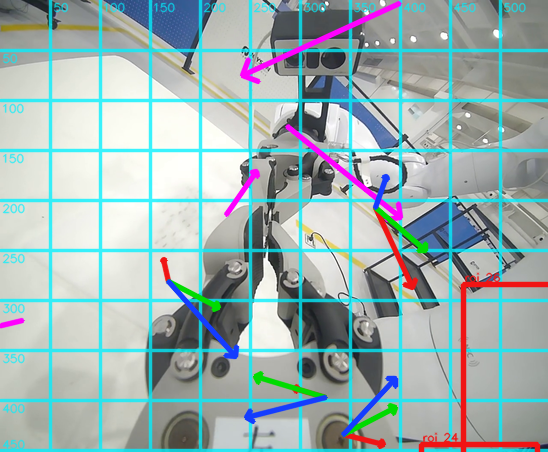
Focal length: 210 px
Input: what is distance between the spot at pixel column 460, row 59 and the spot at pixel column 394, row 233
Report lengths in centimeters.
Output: 409 centimeters.
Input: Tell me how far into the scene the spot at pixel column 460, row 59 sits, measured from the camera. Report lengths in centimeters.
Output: 389 centimeters.
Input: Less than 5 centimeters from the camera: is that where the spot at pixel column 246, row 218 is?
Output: No.
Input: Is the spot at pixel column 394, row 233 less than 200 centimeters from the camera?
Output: No.
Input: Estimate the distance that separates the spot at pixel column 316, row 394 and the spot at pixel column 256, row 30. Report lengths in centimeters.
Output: 306 centimeters.
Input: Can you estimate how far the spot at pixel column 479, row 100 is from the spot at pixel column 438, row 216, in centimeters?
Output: 264 centimeters.
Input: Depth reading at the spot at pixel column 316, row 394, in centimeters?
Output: 5 centimeters.
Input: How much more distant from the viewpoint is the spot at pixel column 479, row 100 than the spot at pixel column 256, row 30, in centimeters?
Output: 145 centimeters.
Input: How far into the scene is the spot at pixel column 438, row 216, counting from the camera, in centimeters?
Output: 339 centimeters.
